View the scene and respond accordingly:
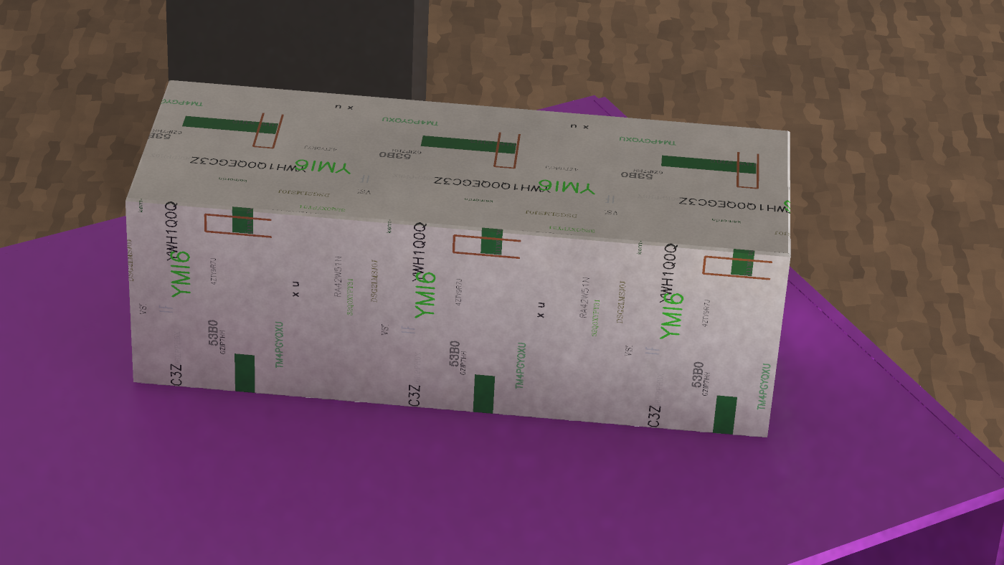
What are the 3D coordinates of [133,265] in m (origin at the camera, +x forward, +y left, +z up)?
(0.855, 0.118, 0.005)

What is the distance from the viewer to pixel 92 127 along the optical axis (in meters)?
2.955

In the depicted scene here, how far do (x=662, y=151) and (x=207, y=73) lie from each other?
1724mm

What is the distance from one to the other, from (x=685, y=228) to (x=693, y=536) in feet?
0.316

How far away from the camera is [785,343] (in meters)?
0.917

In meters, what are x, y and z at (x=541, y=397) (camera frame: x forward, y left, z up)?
(0.871, -0.013, -0.037)

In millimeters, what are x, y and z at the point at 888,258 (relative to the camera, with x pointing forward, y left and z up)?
(2814, -406, 25)

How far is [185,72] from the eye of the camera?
2.561 metres

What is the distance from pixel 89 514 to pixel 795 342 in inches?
9.87

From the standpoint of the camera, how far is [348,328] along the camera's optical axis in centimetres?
86.2

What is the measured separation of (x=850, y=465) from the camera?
34.02 inches

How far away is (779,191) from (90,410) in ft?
0.769

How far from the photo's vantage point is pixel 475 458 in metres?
0.859

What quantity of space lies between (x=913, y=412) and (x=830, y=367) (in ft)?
0.114

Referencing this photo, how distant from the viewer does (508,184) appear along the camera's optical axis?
2.811ft

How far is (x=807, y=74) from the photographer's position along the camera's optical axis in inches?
122.71

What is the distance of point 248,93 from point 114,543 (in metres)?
0.166

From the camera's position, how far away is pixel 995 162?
2.979 m
